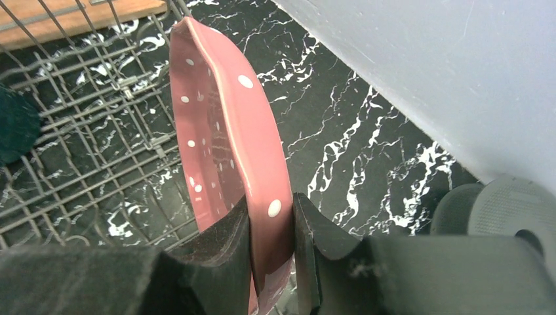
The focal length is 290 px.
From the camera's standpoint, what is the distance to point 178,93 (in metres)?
0.230

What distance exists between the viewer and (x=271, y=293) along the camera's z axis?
124 millimetres

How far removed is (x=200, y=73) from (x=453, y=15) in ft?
0.965

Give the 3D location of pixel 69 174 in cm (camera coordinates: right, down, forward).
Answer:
(-23.4, 1.5, 31.4)

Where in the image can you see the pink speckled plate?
[223, 118]

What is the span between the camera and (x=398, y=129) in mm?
445

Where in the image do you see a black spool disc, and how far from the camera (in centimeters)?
[505, 210], 37.6 centimeters

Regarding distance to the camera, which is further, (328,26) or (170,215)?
(328,26)

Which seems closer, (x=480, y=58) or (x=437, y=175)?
(x=480, y=58)

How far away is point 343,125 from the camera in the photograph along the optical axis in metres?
0.422

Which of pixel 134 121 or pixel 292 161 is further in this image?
pixel 292 161

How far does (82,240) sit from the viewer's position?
0.303 metres

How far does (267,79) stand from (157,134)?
0.168 meters

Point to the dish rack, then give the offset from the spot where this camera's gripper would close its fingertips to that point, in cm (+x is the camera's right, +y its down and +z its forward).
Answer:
(86,131), offset (-21.9, -5.2, 18.2)

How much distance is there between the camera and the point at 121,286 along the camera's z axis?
30 mm

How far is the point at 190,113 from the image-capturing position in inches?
9.25

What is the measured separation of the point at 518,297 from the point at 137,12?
453 mm

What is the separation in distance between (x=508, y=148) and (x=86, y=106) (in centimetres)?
56.3

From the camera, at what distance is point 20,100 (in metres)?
0.283

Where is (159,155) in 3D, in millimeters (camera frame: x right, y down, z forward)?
(-140, -6, 335)
